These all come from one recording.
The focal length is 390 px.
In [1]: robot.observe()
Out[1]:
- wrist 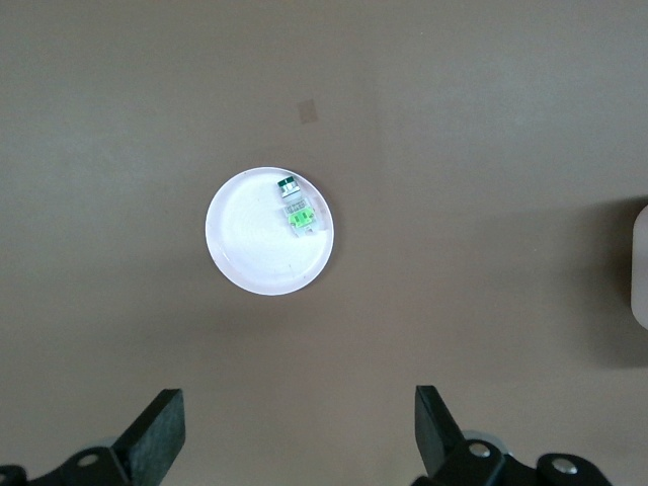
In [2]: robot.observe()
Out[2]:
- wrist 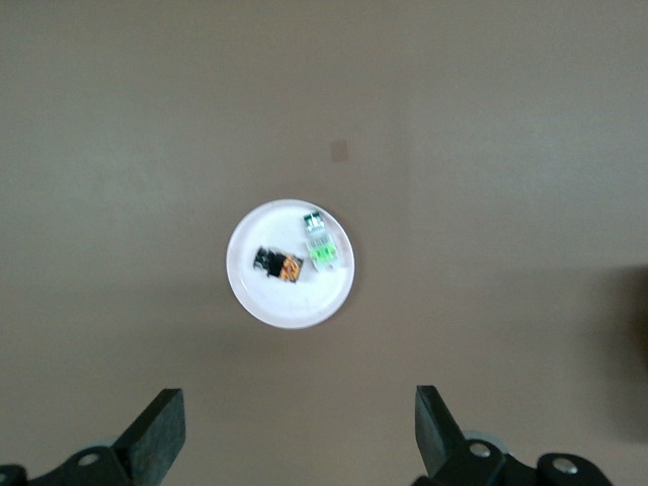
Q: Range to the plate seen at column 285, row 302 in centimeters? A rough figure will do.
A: 58 cm
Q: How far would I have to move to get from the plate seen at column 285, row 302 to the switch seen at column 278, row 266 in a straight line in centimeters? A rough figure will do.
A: 6 cm
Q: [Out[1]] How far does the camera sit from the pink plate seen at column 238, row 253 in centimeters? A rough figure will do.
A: 58 cm
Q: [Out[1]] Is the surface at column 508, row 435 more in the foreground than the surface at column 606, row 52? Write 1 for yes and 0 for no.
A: 0
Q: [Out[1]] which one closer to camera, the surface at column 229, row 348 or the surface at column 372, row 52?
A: the surface at column 372, row 52
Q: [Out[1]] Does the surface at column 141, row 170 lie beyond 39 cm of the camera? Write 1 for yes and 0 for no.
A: 1
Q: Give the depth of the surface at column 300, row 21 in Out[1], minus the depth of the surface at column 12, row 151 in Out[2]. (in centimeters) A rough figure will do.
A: -8 cm
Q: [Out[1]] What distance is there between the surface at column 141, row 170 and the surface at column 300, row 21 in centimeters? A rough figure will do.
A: 31 cm
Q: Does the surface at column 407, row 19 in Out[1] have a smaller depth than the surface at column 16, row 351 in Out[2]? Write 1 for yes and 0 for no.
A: 1
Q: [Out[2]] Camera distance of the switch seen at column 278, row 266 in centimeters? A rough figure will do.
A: 57 cm
